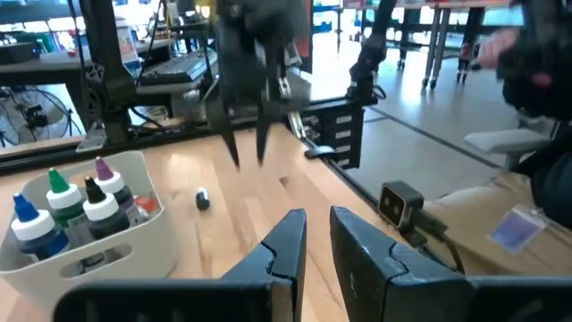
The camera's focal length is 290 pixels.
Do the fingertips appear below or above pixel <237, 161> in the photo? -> Below
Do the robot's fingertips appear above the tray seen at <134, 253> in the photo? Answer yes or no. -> Yes
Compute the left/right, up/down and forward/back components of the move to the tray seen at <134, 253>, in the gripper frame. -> 6.3 inches to the left, then 4.8 inches down, then 5.4 inches forward
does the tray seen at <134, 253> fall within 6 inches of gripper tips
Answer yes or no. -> No
